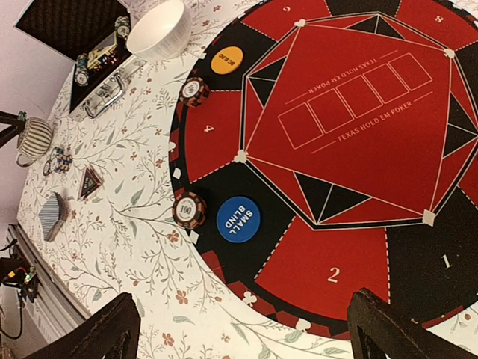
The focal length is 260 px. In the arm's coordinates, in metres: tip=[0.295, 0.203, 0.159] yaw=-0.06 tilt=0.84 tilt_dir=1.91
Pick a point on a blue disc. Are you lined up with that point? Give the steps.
Blue disc: pixel (237, 221)
Where the gripper would land if lowered vertically: (305, 277)
Offset right in the image ≈ -0.067 m
Offset up in the image ≈ 0.059 m
Image right, in the arm's axes = (cos(yaw), sin(yaw)) = (cos(-0.06), sin(-0.06)) = (0.998, -0.060)
Image up, in the arm's axes = (-sin(yaw), cos(yaw)) = (0.060, 0.998)
Move = offset right × image right + offset up × image up = -0.067 × (0.998, -0.060) + 0.059 × (0.060, 0.998) = (-0.063, 0.063) m
Goal = tip + move = (0.295, 0.203) + (-0.063, 0.063) = (0.232, 0.266) m
Distance to move = √((-0.063)² + 0.063²) = 0.089 m
Lined up (within 0.02 m)? 0.089 ≥ 0.02, so no
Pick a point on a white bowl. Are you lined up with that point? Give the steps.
White bowl: pixel (172, 33)
Where the gripper would land if lowered vertically: (305, 277)
Offset right in the image ≈ -0.138 m
Offset up in the image ≈ 0.317 m
Image right, in the arm's axes = (cos(yaw), sin(yaw)) = (cos(-0.06), sin(-0.06)) = (0.998, -0.060)
Image up, in the arm's axes = (-sin(yaw), cos(yaw)) = (0.060, 0.998)
Move = offset right × image right + offset up × image up = -0.138 × (0.998, -0.060) + 0.317 × (0.060, 0.998) = (-0.119, 0.325) m
Goal = tip + move = (0.295, 0.203) + (-0.119, 0.325) = (0.176, 0.528) m
Distance to move = √((-0.119)² + 0.325²) = 0.346 m
Lined up (within 0.02 m)? 0.346 ≥ 0.02, so no
